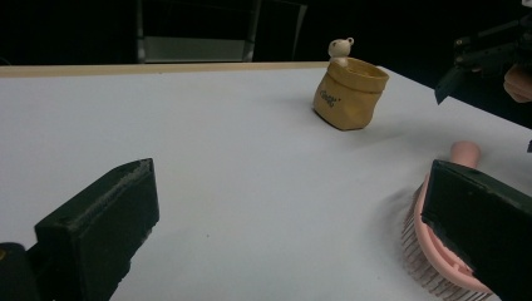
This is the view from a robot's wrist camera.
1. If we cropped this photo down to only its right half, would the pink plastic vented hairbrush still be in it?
yes
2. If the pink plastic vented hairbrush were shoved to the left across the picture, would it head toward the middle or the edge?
the middle
